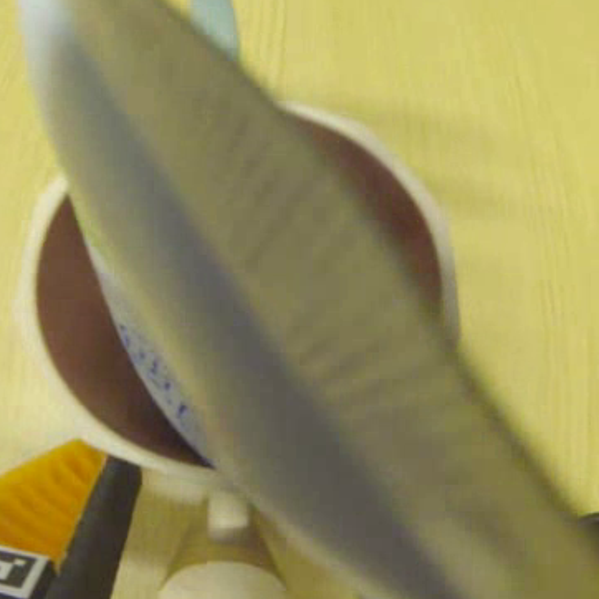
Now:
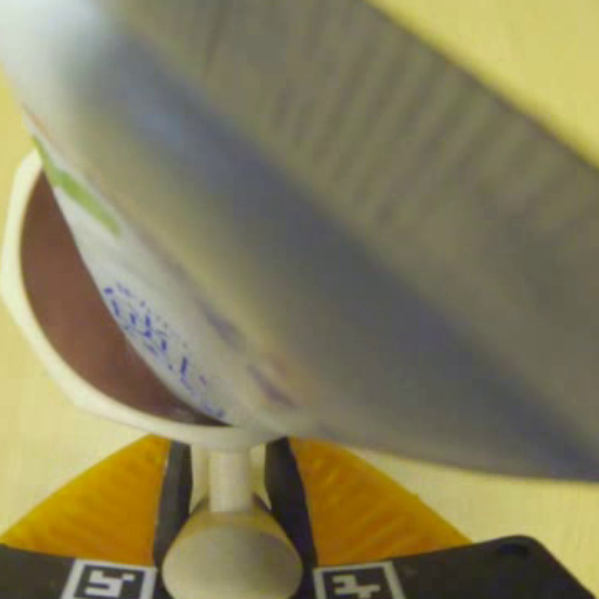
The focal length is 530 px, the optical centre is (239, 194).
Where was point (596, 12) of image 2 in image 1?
out of view
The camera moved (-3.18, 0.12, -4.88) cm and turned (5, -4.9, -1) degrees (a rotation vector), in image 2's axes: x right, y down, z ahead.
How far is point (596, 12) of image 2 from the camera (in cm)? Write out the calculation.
Same point in image 1: out of view, so can't triangulate
Estimated depth ≈ 34.5 cm
